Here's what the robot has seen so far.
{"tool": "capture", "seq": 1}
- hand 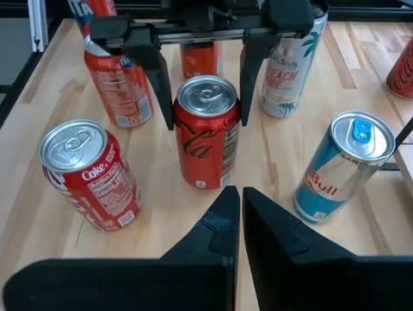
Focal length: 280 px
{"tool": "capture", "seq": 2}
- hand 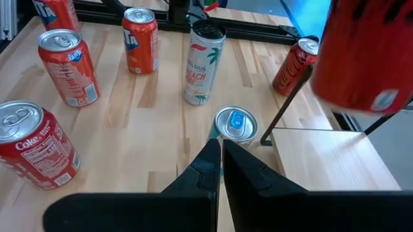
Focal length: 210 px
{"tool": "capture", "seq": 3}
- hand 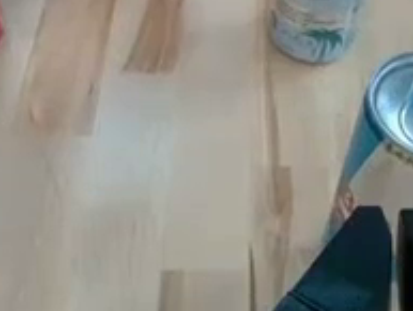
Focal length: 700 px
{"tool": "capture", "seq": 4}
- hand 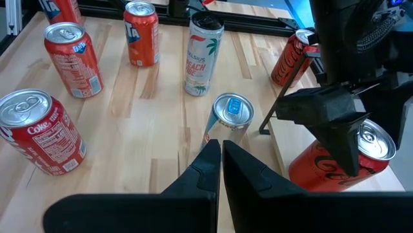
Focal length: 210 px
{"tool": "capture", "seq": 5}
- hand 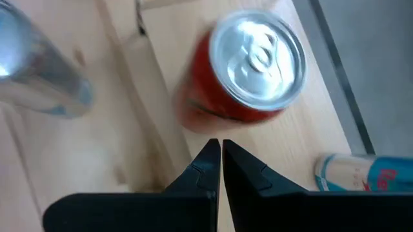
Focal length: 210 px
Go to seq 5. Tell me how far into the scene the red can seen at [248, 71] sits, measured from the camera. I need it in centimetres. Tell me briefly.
Somewhere near 10 cm.
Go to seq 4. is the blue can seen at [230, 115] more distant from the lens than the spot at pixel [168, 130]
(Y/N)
N
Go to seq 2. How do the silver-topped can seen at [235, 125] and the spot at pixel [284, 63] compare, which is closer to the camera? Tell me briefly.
The silver-topped can seen at [235, 125] is closer.
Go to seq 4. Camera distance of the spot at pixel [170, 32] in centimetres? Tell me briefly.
Its depth is about 58 cm.
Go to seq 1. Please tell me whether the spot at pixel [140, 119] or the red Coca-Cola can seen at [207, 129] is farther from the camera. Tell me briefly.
The spot at pixel [140, 119] is deeper.
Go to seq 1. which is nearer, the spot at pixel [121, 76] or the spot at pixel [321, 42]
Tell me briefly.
It looks like the spot at pixel [121, 76] is nearer.
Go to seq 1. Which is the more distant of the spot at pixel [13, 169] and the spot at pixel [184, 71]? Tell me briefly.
The spot at pixel [184, 71] is more distant.
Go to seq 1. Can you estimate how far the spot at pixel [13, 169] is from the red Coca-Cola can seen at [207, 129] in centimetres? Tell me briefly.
That's roughly 28 cm.
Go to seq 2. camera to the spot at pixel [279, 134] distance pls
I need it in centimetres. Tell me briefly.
36 cm.
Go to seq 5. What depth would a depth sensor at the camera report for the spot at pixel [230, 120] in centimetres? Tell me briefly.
Its depth is about 12 cm.
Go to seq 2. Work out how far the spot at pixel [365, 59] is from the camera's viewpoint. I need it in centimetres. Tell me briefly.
Looks like 13 cm.
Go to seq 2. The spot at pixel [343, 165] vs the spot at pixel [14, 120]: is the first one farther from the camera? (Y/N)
Y
